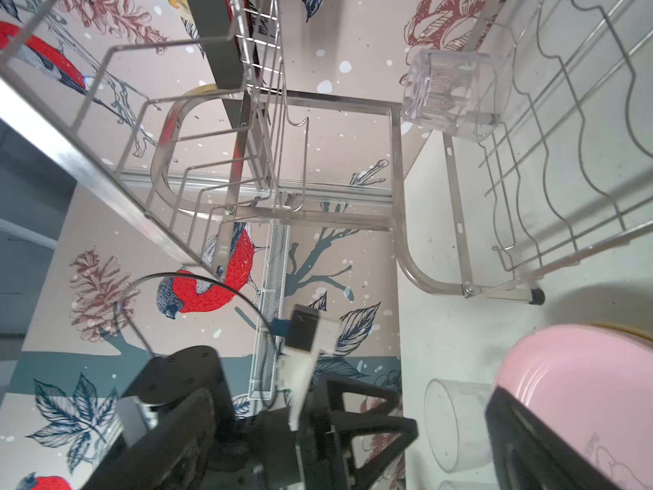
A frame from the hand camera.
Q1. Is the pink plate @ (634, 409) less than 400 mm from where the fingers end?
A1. yes

